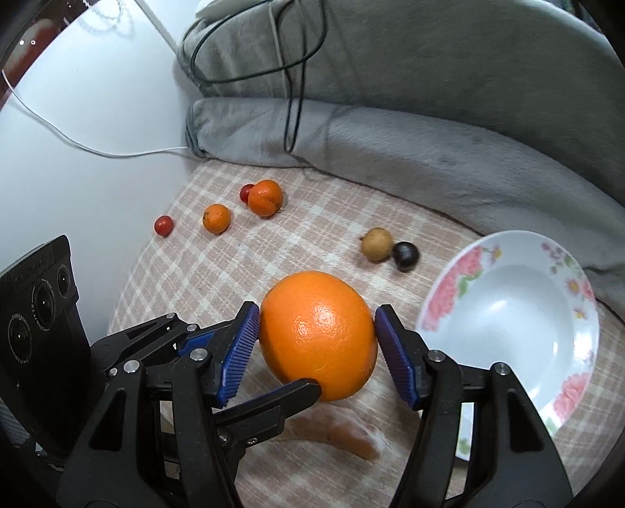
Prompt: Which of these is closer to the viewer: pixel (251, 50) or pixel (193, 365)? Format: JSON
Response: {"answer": "pixel (193, 365)"}

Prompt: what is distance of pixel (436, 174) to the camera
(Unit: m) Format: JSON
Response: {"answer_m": 0.174}

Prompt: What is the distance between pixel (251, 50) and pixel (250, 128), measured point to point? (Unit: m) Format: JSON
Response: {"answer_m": 0.113}

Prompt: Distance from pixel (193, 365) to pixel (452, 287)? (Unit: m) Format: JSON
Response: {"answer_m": 0.166}

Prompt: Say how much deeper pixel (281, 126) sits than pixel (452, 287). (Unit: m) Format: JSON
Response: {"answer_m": 0.104}

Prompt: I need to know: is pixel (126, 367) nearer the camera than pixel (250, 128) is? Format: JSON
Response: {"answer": true}

